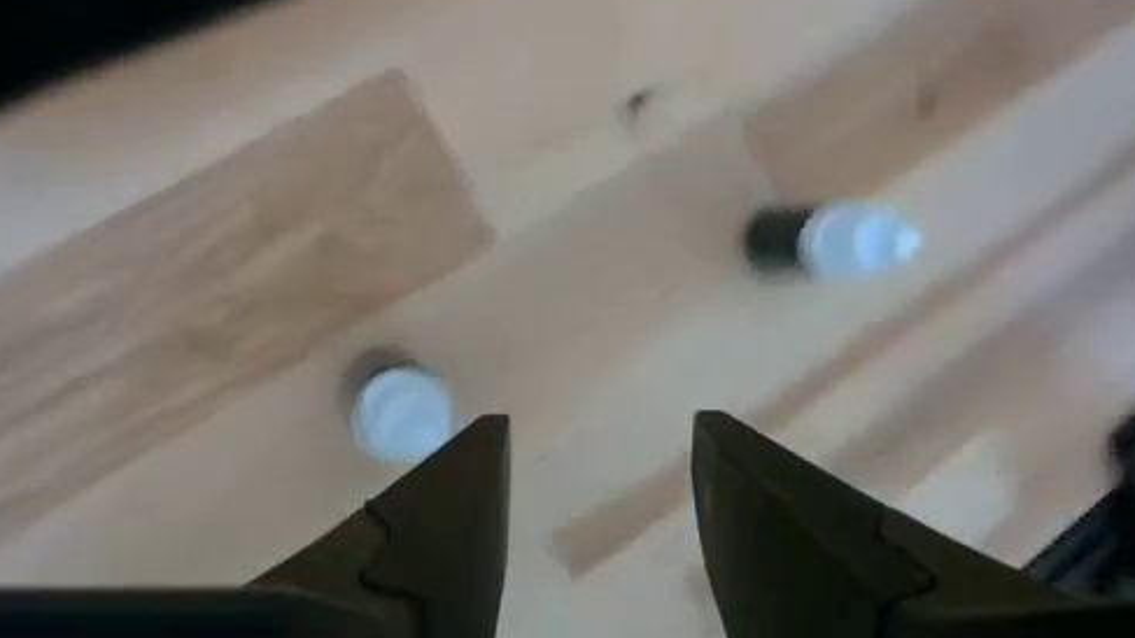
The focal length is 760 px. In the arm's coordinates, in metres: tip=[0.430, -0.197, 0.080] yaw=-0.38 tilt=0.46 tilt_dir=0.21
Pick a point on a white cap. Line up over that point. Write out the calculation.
White cap: at (402, 406)
Where the gripper would land: (455, 370)
Offset right in the image ≈ -0.020 m
Offset up in the image ≈ -0.001 m
Image right, in the arm's axes = (cos(yaw), sin(yaw)) = (cos(-0.38), sin(-0.38)) = (0.929, -0.371)
Image up, in the arm's axes = (-sin(yaw), cos(yaw)) = (0.371, 0.929)
Move = offset right × image right + offset up × image up = -0.020 × (0.929, -0.371) + (-0.001) × (0.371, 0.929) = (-0.019, 0.006) m
Target = tip + move = (0.430, -0.197) + (-0.019, 0.006) = (0.411, -0.191) m
Distance to move = √((-0.019)² + 0.006²) = 0.01992 m
Lined up before the move (within 0.02 m)? 0.01992 < 0.02, so yes
